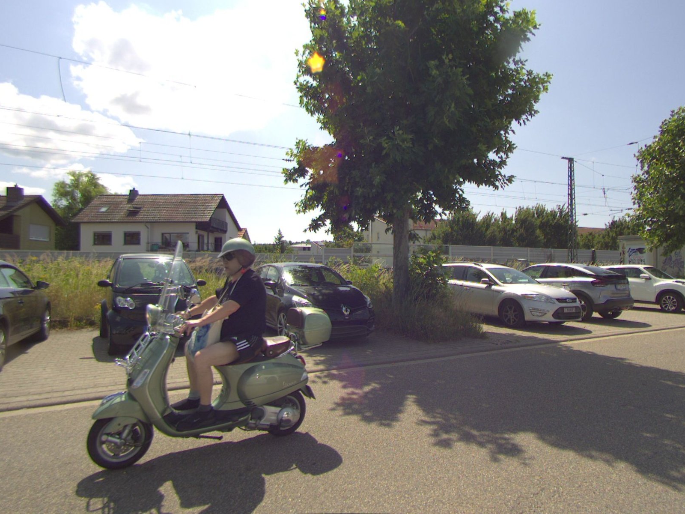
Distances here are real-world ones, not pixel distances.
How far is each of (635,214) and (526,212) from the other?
30233 millimetres

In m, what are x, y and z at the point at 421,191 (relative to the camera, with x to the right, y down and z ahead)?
(1.76, -1.39, 9.30)

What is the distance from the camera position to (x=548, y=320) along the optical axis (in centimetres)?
1070

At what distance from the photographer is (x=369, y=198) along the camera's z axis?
28.9 feet

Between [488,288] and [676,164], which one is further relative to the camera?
[676,164]

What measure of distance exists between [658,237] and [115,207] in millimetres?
46793

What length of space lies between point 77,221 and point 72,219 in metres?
6.35

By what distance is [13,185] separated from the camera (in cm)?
3401

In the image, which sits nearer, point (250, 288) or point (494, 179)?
point (250, 288)

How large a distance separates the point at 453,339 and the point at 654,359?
3.16m

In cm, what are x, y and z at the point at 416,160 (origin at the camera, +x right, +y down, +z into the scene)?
(147, -183, 833)

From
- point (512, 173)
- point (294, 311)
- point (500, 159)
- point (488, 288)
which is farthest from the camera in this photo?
point (488, 288)

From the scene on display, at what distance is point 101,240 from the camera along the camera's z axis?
44.2 meters

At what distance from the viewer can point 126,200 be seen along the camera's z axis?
4640 centimetres

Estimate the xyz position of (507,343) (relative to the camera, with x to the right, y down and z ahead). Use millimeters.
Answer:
(3013, 1524, 7627)

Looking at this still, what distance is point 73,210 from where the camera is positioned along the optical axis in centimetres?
5013

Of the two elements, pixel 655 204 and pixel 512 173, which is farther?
pixel 655 204

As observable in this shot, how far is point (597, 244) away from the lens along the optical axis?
5821 centimetres

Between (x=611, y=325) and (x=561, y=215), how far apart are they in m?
44.6

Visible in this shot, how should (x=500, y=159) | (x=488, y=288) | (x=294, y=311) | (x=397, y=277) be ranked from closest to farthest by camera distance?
(x=294, y=311) → (x=500, y=159) → (x=397, y=277) → (x=488, y=288)

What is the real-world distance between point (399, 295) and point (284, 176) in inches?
150

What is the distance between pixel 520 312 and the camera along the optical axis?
31.5ft

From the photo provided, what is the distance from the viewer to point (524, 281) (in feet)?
33.7
